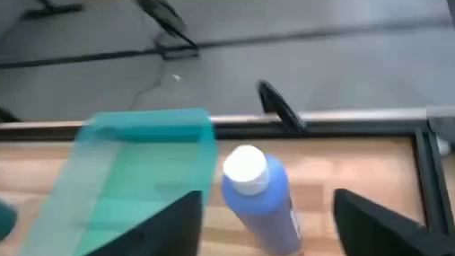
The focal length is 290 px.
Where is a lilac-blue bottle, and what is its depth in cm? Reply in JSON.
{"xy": [261, 201], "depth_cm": 19.8}
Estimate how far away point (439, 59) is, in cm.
139.6
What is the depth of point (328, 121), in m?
0.36
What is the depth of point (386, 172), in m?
0.32
